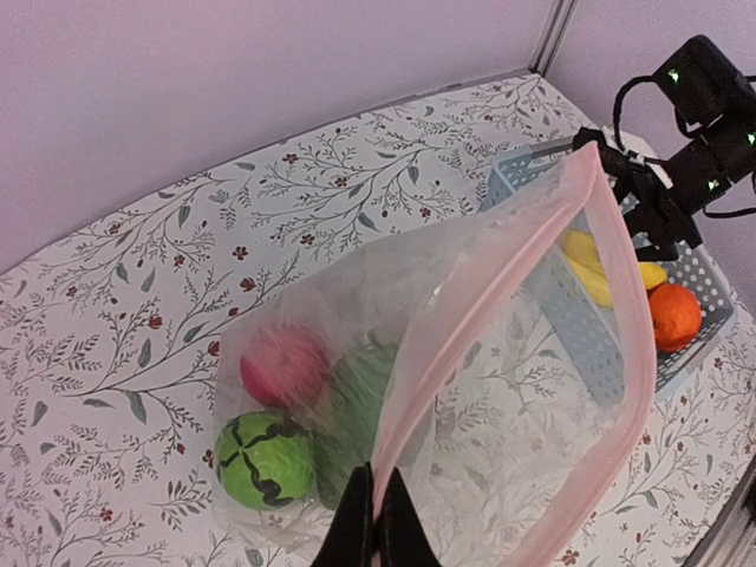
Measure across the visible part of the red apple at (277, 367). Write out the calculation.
Real size ≈ 7.2 cm
Edge pixels: (240, 367), (330, 367)
Apparent size = 330 - 240 = 90 px
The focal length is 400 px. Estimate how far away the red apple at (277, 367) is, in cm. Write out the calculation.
Depth = focal length · real size / apparent size = 400 · 7.2 / 90 = 32.0 cm
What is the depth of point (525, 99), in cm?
59.2
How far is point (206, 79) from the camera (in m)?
0.38
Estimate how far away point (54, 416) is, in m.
0.31
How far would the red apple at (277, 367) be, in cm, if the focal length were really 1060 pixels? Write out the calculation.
Depth = focal length · real size / apparent size = 1060 · 7.2 / 90 = 84.8 cm
